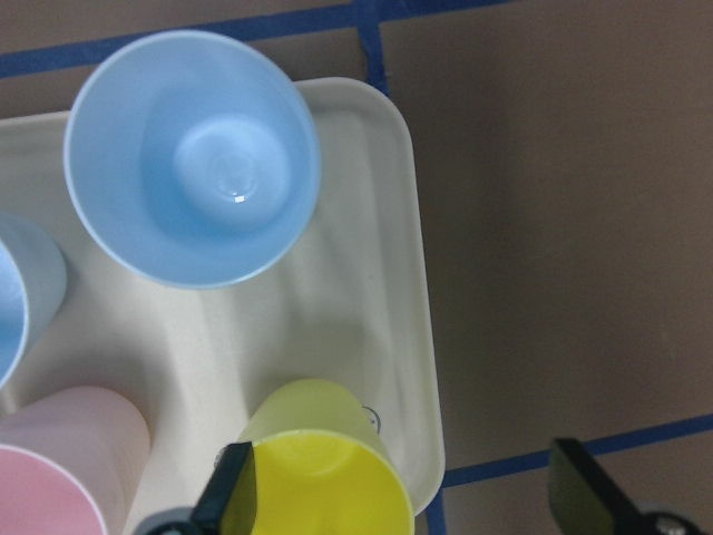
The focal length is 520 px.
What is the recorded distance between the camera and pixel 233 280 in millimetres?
172

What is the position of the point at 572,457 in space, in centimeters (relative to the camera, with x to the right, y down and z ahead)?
(5.5, 4.8, 13.3)

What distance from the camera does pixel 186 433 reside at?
25.8cm

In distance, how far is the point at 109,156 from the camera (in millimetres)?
179

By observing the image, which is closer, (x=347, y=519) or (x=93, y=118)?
(x=93, y=118)

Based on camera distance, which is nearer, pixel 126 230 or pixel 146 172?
pixel 126 230

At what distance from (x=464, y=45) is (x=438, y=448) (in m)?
0.201

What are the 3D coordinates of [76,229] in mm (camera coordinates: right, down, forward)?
(-129, -18, 234)

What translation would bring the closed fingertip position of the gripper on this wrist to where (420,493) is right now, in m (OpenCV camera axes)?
(0.020, 0.060, 0.112)

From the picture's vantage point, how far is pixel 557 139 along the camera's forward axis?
260 millimetres

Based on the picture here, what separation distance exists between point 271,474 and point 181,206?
132 mm

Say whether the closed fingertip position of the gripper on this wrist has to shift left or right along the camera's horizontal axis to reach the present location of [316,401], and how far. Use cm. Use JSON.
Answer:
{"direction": "left", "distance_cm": 3.1}

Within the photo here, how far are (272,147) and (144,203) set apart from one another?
66mm

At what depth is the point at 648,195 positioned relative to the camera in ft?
0.888

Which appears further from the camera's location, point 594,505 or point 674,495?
point 674,495

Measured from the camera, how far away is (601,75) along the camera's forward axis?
25.7cm

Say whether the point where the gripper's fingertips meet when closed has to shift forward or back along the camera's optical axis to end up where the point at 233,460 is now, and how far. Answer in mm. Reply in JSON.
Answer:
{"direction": "back", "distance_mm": 26}

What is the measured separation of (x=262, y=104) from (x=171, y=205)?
58mm

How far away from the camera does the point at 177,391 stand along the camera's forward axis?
0.832 feet

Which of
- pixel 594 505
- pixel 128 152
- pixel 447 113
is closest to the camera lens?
pixel 594 505

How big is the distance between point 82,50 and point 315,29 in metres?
0.103

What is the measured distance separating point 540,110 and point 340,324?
5.74 inches

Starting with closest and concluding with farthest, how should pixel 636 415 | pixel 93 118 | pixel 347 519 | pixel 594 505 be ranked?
pixel 594 505, pixel 93 118, pixel 347 519, pixel 636 415

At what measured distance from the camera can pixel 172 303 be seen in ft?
0.806

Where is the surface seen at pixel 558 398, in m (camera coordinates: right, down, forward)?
(0.109, 0.071, 0.283)

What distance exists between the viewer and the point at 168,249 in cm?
19.2

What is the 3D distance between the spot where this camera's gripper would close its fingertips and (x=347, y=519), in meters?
0.087
